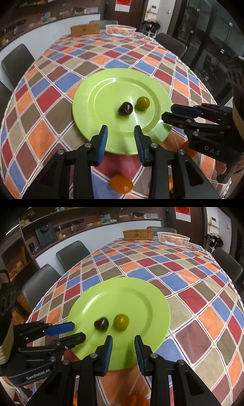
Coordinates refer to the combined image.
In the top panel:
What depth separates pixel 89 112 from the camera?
0.561 feet

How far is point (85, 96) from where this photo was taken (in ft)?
0.62

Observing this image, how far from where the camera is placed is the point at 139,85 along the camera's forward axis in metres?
0.24

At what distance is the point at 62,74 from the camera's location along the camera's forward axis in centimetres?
24.9

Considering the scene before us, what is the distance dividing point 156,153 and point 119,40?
619 millimetres

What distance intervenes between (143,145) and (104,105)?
0.13 metres

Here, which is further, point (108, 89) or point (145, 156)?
point (108, 89)

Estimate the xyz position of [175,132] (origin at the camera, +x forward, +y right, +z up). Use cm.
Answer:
(17.8, 12.1, -6.3)

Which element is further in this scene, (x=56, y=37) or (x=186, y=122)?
(x=56, y=37)

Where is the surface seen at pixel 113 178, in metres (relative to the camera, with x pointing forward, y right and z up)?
(0.102, -0.011, -0.105)

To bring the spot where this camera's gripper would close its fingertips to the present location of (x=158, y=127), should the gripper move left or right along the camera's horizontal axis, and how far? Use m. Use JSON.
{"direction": "right", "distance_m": 0.073}

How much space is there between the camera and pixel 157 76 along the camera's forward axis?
296 mm

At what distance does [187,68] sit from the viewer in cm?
41.4

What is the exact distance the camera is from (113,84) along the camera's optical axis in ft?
0.76

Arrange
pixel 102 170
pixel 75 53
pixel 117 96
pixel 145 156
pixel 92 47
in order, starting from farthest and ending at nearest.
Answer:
pixel 92 47 > pixel 75 53 > pixel 117 96 > pixel 102 170 > pixel 145 156

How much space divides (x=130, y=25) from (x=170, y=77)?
222.7 cm

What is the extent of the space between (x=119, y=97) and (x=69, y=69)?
0.21 metres

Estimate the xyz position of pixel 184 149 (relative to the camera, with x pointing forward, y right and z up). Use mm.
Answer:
(136, 123, -87)

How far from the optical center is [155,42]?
636mm

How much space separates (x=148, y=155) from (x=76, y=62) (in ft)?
1.18

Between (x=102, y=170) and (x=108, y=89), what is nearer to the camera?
(x=102, y=170)

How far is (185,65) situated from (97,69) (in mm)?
503

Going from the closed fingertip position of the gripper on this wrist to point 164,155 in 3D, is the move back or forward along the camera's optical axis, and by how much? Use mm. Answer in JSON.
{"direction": "back", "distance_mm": 68}

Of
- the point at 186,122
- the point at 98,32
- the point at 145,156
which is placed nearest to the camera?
the point at 145,156

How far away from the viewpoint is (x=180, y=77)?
33.1 cm

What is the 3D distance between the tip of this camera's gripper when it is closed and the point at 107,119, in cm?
5.2

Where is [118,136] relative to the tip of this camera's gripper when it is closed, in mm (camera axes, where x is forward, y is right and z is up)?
(21, -4, -20)
